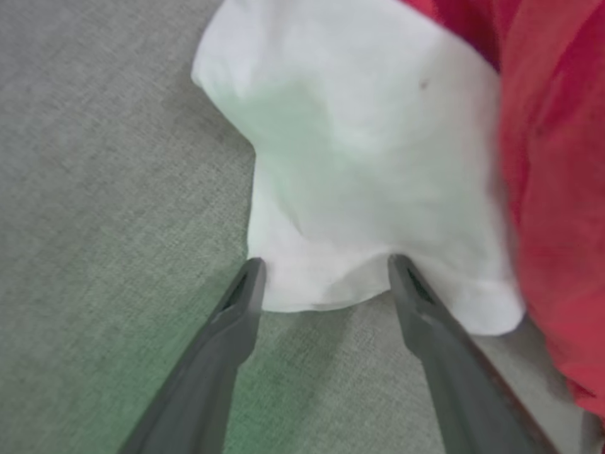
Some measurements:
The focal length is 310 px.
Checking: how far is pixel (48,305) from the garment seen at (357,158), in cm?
Straight line: 11.1 centimeters.
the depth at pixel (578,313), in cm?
Its depth is about 9.0 centimeters.
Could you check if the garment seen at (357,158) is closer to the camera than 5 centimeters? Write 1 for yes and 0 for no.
0
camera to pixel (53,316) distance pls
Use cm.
Close to 10.5 centimeters.
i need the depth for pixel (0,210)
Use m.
0.108 meters, roughly.
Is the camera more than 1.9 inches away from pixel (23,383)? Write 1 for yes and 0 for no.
1
